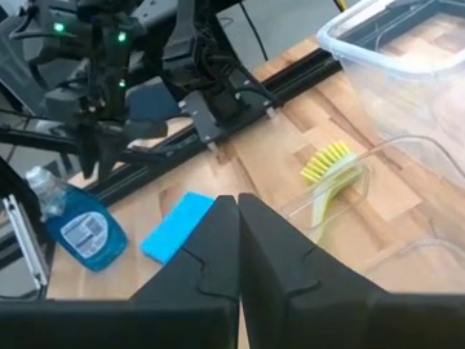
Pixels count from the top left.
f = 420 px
For an observer opposite the camera and looking at it, does the bottle at column 80, row 224 appear to the right of the blue sponge?
yes

An arm moving in from the image's left side grabs the first object it reaches horizontally. Which is it, the blue sponge or the bottle at column 80, row 224?
the bottle

